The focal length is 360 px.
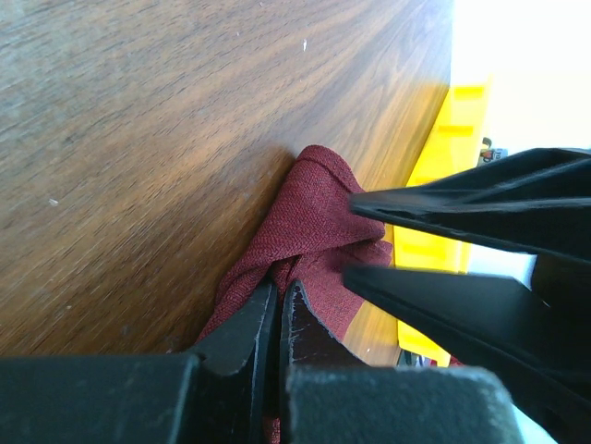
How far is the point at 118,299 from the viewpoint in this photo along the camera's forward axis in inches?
3.73

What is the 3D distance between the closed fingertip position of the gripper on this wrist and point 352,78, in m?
0.13

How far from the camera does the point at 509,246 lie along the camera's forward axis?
10.1 centimetres

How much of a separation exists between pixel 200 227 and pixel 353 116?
0.456 ft

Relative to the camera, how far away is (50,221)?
77 mm

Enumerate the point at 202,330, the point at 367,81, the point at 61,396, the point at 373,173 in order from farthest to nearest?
the point at 373,173, the point at 367,81, the point at 202,330, the point at 61,396

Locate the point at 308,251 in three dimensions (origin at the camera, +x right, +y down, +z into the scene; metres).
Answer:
(0.003, 0.010, 0.138)

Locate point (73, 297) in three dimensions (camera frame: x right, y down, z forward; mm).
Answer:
(-54, 17, 84)

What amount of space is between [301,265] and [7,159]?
98 millimetres

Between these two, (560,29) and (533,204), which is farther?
(560,29)

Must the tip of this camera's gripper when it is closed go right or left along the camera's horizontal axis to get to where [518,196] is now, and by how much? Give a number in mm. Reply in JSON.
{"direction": "right", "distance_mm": 80}

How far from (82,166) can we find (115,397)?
0.07 m

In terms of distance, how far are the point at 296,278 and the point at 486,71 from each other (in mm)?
589

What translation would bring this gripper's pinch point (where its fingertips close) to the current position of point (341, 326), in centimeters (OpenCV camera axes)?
(2.9, 2.9, 4.1)

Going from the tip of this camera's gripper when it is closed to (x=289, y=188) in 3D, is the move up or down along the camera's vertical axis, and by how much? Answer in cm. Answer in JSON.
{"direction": "up", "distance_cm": 3.9}

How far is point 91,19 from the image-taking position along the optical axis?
0.08 metres

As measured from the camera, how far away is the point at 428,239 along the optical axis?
1.067ft

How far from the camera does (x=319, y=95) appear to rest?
0.585 ft

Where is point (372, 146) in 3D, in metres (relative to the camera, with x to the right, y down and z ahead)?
(0.052, -0.057, 0.262)

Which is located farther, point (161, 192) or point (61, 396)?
point (161, 192)

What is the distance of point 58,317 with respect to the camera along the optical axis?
0.268ft

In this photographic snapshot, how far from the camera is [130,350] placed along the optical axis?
0.330 ft

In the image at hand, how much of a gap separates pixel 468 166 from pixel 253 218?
286mm

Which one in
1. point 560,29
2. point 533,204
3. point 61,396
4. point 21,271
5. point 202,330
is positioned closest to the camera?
point 61,396

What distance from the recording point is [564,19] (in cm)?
49.1

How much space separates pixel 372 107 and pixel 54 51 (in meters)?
0.21

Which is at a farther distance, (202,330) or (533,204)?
(202,330)
